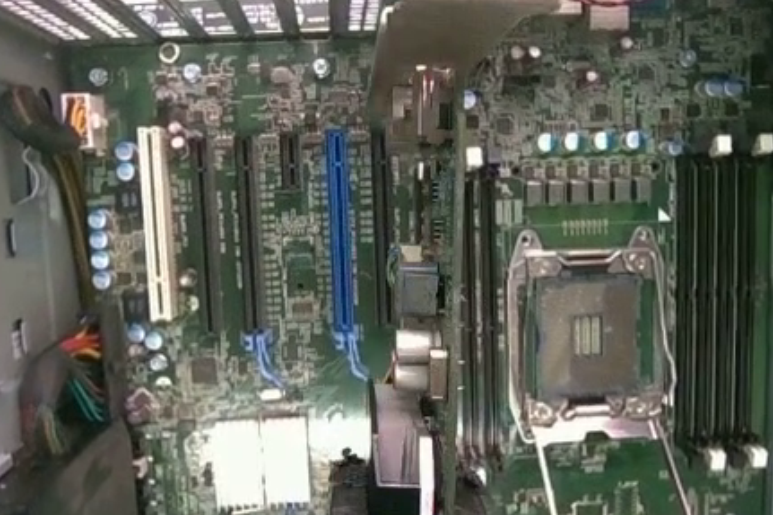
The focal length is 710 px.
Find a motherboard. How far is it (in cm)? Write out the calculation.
Pixel: (277, 223)
Endpoints: (93, 271), (764, 278)
Apparent size = sqrt((764 - 93)**2 + (278 - 271)**2) = 671 px
Physical size ~ 31.6 cm
Depth = focal length * physical size / apparent size = 710 * 31.6 / 671 = 33.4 cm
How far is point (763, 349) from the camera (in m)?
0.34
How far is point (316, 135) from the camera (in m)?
0.32
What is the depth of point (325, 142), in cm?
32.2
